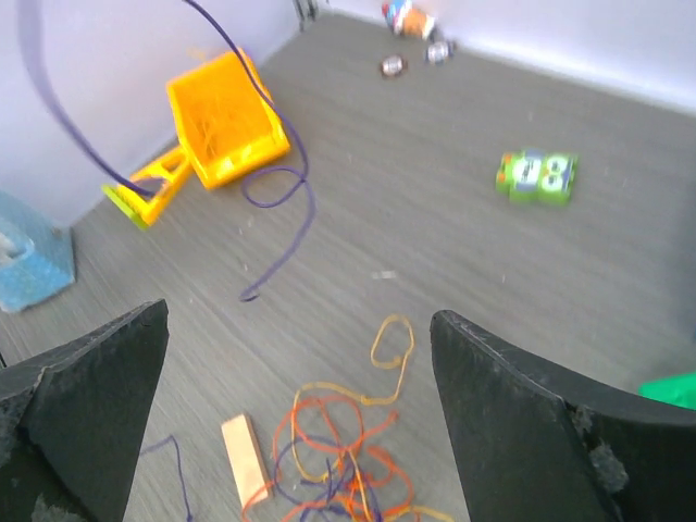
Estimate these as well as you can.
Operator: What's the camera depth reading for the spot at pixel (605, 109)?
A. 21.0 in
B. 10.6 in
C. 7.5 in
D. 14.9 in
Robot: A.
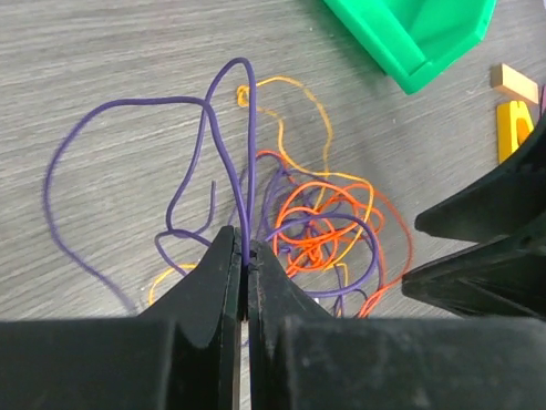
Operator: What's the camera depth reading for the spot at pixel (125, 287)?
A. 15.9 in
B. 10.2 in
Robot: B.
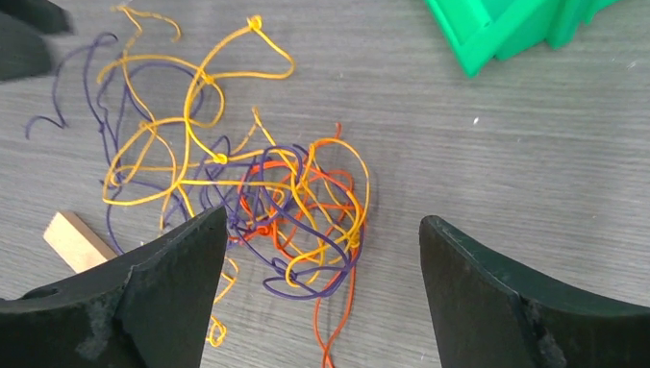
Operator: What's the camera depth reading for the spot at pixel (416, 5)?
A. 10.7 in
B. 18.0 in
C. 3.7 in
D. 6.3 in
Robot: A.
